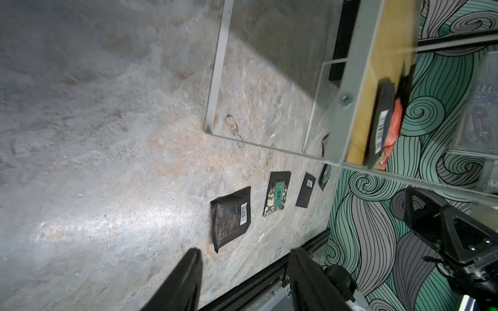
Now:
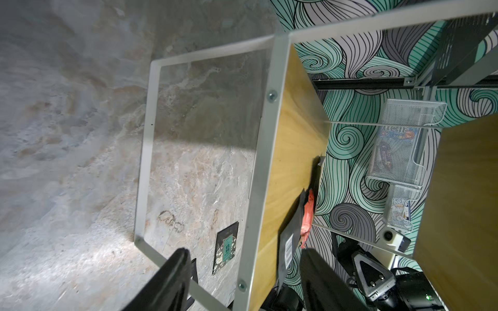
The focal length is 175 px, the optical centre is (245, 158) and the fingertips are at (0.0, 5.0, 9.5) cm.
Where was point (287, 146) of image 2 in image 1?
out of view
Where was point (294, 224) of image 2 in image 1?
[390, 103]
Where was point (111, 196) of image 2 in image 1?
[191, 71]
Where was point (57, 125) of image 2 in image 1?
out of view
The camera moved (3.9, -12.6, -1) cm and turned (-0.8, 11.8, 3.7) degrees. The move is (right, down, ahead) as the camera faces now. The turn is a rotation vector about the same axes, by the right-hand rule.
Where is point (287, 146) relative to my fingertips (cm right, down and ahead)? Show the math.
Match in image 1: out of view, so can't triangulate
Estimated depth ≈ 14.1 cm
Right of the camera = (x − centre x) × depth ÷ focal length = (287 − 245) × 14.1 ÷ 175 = 3.4 cm
Down from the camera = (y − centre y) × depth ÷ focal length = (146 − 158) × 14.1 ÷ 175 = -1.0 cm
From the fingertips = (right, down, depth) − fingertips = (3.4, -1.0, 14.1) − (0.0, 5.0, 9.5) = (3.4, -6.0, 4.6) cm
Would closing now pinch that exact spot? no
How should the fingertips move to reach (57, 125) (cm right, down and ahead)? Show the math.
Match in image 1: out of view, so can't triangulate
Estimated depth ≈ 14.4 cm
Right of the camera ≈ -15.6 cm
Down from the camera ≈ -2.6 cm
From the fingertips = (right, down, depth) − fingertips = (-15.6, -2.6, 14.4) − (0.0, 5.0, 9.5) = (-15.6, -7.6, 4.9) cm
Would closing now pinch that exact spot? no
